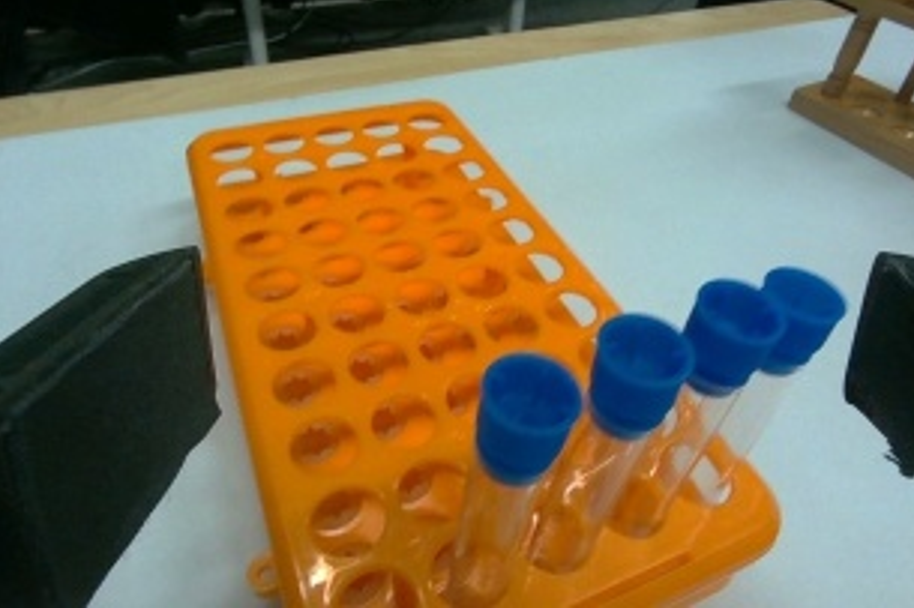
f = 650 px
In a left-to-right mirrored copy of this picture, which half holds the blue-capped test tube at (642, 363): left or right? Left.
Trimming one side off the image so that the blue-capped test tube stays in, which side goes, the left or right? Left.
